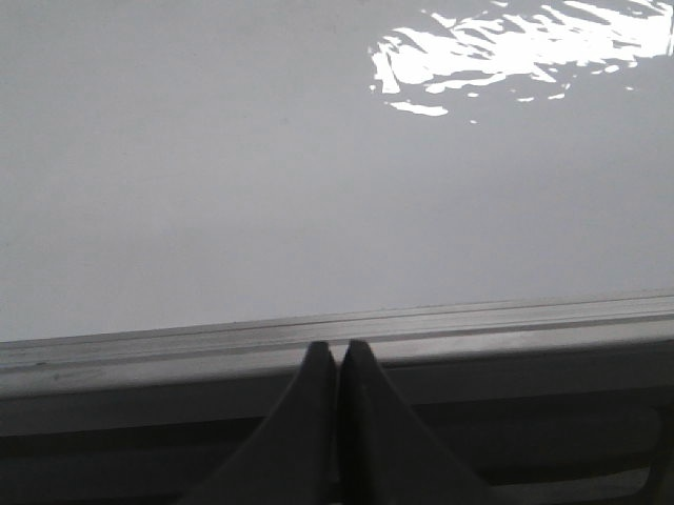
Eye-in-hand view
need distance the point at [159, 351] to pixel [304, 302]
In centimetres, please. about 5.4 centimetres
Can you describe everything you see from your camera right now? I see a plain, pale grey surface filling most of the view, with a bright patch of glare at the upper right. Along its near side runs a metallic-looking edge, with darker bands below it. Two dark, tapered fingers point up from the bottom of the view, and nothing is resting on the visible part of the surface.
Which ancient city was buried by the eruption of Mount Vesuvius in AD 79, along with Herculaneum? Pompeii
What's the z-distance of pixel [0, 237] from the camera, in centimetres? about 20.6 centimetres
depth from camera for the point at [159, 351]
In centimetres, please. about 18.3 centimetres
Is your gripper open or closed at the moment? My gripper looks closed or very nearly closed.
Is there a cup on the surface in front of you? No, there is no cup on the surface.
